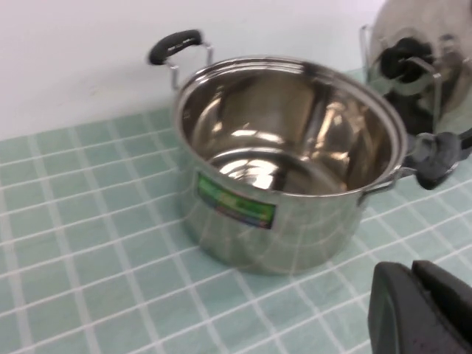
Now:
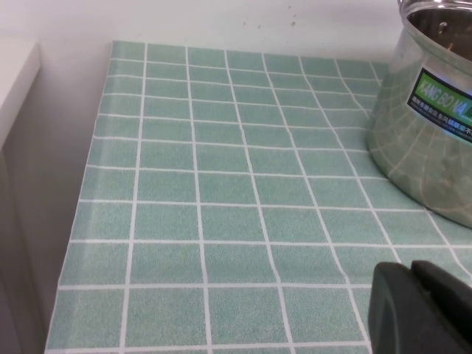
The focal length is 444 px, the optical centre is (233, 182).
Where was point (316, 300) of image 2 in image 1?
out of view
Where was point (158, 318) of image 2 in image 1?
out of view
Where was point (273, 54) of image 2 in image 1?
[82, 123]
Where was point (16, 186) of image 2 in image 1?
out of view
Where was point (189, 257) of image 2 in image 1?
out of view
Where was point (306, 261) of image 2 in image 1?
out of view
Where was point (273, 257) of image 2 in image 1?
out of view
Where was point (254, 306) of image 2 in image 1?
out of view
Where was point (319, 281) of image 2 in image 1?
out of view
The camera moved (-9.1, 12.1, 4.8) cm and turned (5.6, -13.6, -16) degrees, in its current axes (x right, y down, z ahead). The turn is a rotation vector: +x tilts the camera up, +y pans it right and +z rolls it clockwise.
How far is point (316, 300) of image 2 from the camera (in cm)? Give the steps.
Same point in image 1: out of view, so can't triangulate
Depth by eye ≈ 29.9 cm
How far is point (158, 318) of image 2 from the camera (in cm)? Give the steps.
Same point in image 1: out of view, so can't triangulate
Depth by eye ≈ 27.5 cm
